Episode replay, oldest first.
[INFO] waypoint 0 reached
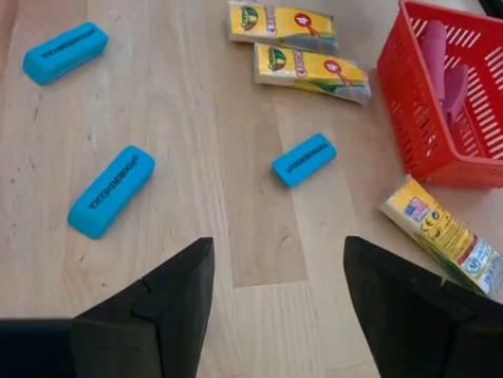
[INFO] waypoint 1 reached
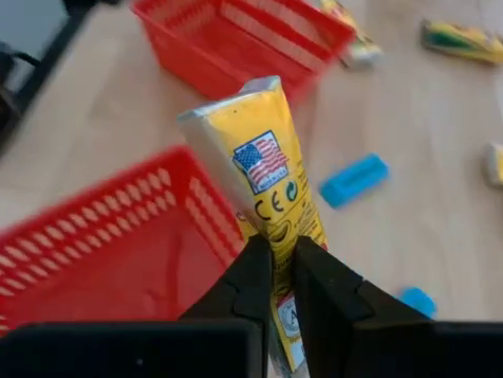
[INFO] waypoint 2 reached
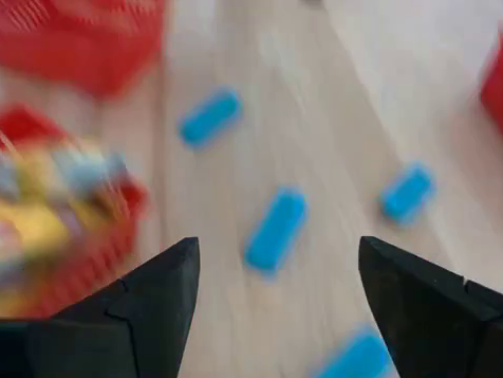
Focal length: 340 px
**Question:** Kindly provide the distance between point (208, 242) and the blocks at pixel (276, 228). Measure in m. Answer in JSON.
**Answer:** {"answer_m": 0.045}

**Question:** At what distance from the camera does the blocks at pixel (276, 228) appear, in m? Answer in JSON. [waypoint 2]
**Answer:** {"answer_m": 0.225}

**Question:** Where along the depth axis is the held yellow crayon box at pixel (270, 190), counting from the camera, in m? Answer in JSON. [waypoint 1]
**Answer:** {"answer_m": 0.097}

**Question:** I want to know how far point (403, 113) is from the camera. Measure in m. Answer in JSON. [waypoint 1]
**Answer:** {"answer_m": 0.328}

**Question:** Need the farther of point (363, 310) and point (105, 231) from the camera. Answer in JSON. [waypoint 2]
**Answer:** {"answer": "point (363, 310)"}

